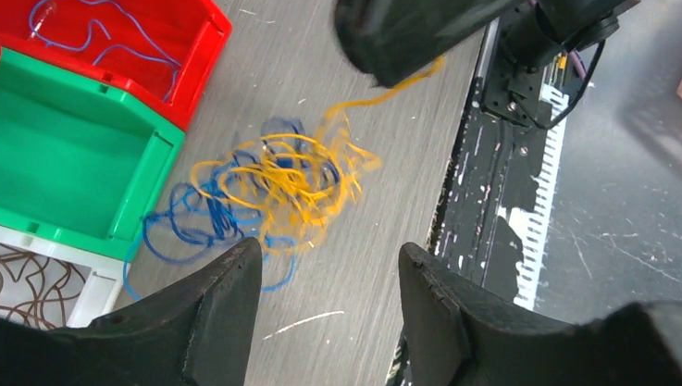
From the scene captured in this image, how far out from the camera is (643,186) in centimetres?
51.2

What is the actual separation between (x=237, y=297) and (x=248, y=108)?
0.323 m

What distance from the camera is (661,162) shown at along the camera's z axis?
528 mm

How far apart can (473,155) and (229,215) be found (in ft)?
0.914

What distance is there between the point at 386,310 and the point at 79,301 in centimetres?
26.7

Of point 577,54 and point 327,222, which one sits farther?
point 577,54

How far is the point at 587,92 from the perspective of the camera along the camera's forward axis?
52.3 centimetres

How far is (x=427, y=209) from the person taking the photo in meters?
0.434

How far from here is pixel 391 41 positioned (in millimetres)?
64

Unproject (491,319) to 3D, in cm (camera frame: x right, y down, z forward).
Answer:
(2.8, 2.4, 7.4)

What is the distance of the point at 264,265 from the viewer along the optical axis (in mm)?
379

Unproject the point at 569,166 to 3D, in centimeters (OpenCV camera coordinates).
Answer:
(27.9, -3.3, 49.0)

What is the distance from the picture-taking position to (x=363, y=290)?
398 mm

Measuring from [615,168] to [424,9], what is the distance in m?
0.556

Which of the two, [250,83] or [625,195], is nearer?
[250,83]

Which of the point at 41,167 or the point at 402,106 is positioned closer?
the point at 41,167

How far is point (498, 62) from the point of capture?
48.8 cm

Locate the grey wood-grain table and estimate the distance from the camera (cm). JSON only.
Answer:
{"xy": [388, 114], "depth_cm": 44.6}
